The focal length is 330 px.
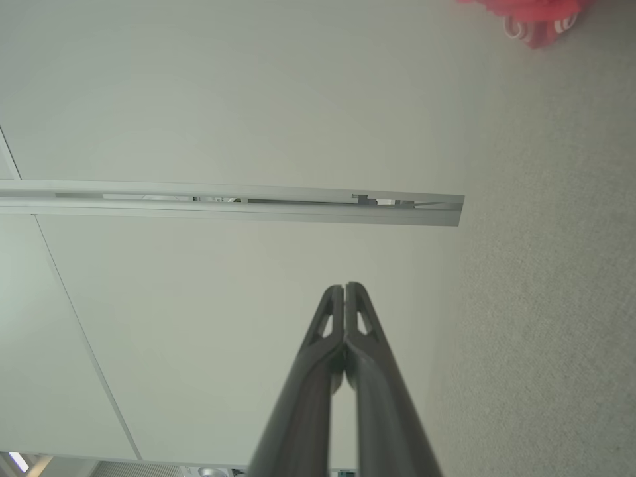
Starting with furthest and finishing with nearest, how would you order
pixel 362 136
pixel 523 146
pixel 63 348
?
pixel 63 348
pixel 362 136
pixel 523 146

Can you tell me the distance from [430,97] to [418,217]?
237 mm

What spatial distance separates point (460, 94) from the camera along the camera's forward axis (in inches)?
22.36

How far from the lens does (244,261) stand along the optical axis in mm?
739

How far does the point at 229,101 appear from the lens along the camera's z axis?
0.607m

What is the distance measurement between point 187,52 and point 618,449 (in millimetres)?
714

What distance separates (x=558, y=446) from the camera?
184mm

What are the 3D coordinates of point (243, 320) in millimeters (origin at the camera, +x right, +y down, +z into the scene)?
(-182, 201, 806)

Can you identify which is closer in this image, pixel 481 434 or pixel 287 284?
pixel 481 434

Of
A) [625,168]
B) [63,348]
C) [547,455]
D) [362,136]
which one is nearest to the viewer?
[625,168]

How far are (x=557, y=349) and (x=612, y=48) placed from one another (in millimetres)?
175

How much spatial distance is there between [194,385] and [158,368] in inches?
4.19

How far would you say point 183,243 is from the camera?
0.727 meters

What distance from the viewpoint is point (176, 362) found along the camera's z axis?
0.873 metres

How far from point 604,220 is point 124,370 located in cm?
105.6

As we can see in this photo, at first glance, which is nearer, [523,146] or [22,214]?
[523,146]

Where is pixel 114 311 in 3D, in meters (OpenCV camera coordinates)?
(-0.493, 0.177, 0.810)

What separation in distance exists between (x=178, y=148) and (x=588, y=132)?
646 millimetres

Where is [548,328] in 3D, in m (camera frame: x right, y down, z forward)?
(0.151, 0.059, 0.200)

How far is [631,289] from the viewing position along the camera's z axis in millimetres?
139

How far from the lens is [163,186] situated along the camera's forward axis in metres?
0.670

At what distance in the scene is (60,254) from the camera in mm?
746

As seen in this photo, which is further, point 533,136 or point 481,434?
point 481,434
